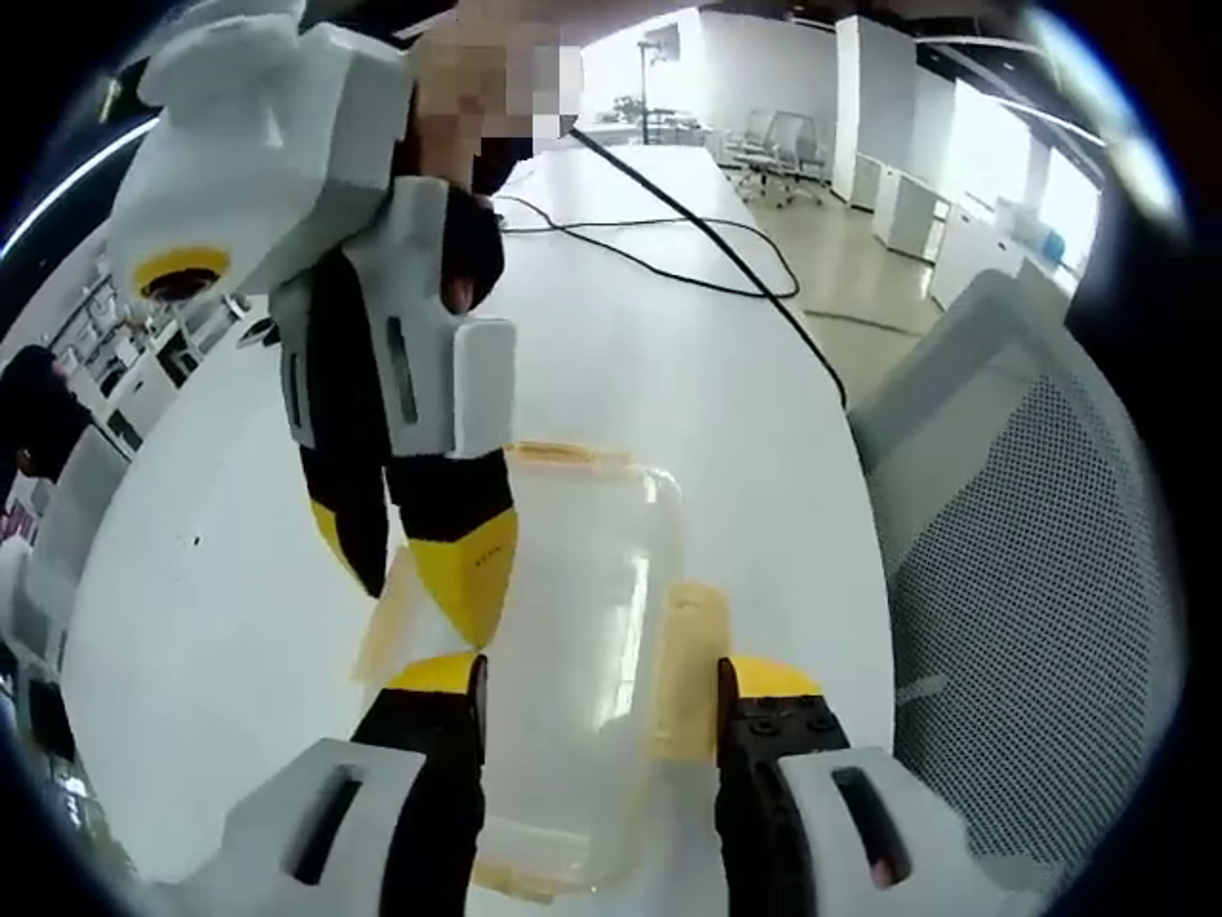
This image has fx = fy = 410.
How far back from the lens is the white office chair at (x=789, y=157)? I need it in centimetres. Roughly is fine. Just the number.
291
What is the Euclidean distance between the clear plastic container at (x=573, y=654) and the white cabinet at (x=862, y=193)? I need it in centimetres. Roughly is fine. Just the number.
487
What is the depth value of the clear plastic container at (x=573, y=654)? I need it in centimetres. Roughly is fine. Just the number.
19
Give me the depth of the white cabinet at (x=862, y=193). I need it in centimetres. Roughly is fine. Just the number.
283
